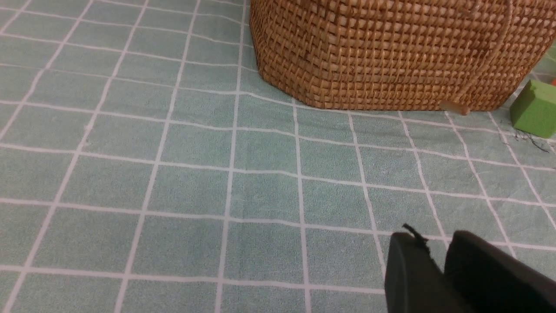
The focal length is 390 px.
Between pixel (133, 232) and pixel (362, 75), the nearer to the camera turns out to be pixel (133, 232).
Pixel (389, 108) is at a depth of 347 mm.
Looking at pixel (536, 100) and pixel (127, 214), the one further back is pixel (536, 100).
Measured point to point, pixel (536, 100) and pixel (489, 267) are 317 mm apart.
